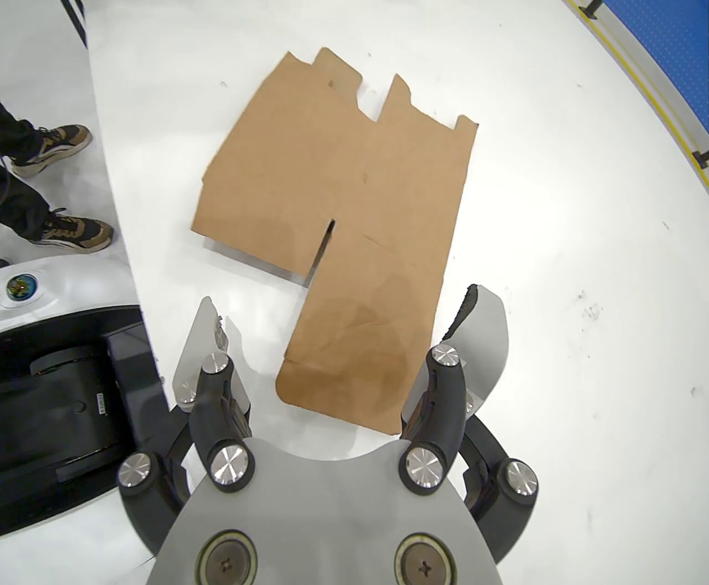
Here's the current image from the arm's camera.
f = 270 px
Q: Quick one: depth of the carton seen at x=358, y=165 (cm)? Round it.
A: The depth is 18 cm.
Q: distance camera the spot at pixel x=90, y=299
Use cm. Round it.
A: Close to 48 cm.
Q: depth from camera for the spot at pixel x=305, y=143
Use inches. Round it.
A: Roughly 7 in.
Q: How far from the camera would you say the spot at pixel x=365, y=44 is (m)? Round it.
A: About 0.23 m.
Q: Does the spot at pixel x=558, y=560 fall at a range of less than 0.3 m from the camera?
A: yes
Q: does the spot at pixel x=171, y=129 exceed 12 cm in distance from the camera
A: yes
